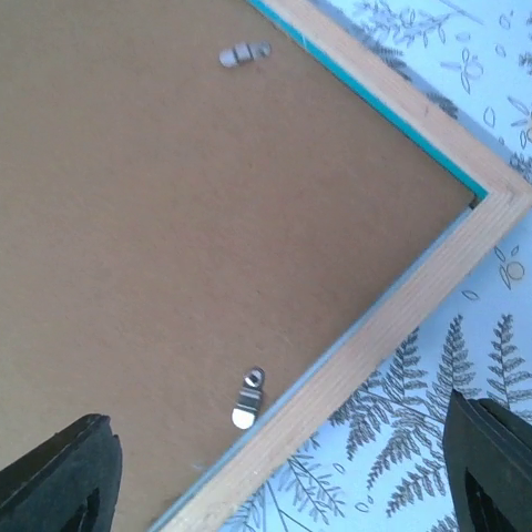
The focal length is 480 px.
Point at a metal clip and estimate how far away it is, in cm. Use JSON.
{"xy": [251, 392], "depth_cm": 19.4}
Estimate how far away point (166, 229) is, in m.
0.21
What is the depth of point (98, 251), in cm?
21.2
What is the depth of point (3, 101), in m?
0.23
